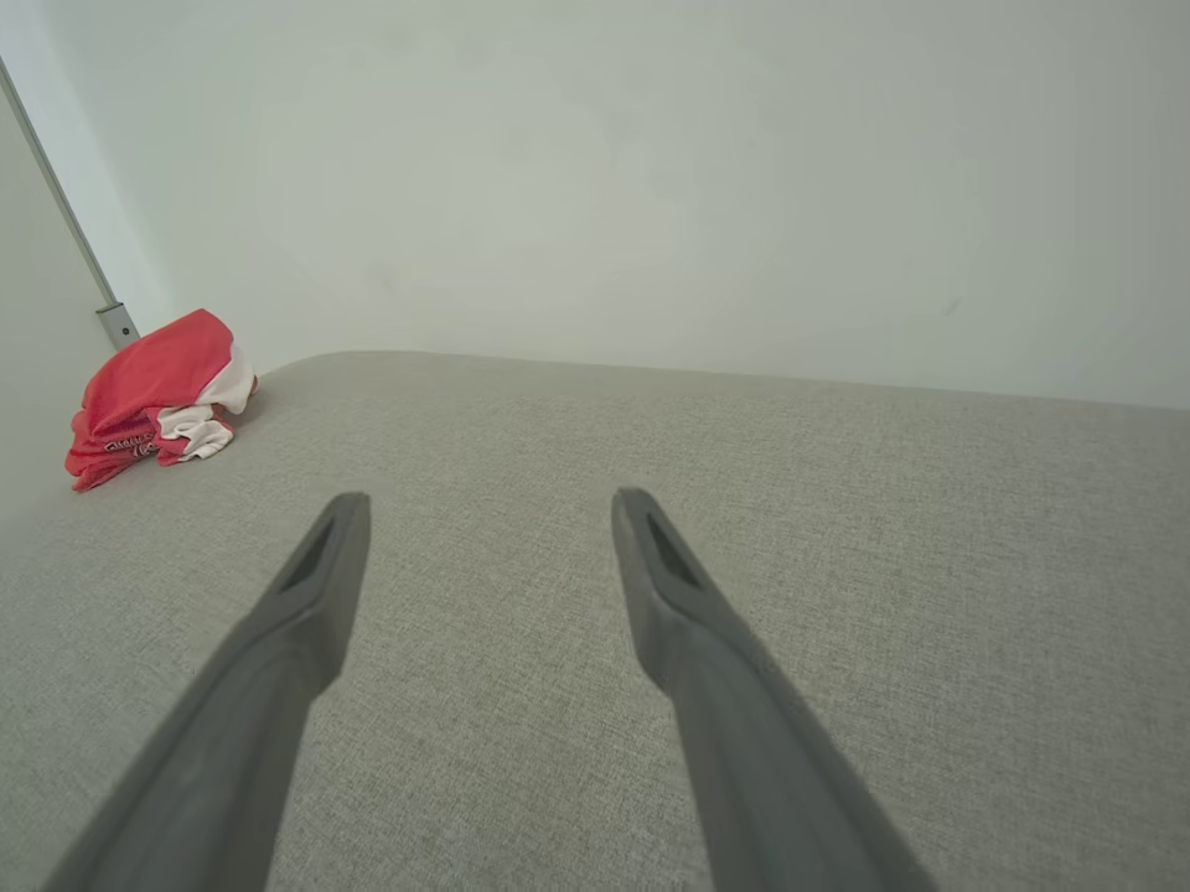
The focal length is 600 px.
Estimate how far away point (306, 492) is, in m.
0.35
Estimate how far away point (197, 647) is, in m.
0.27
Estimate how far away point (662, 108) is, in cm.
49.2
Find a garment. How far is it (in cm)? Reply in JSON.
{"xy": [154, 395], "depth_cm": 43.3}
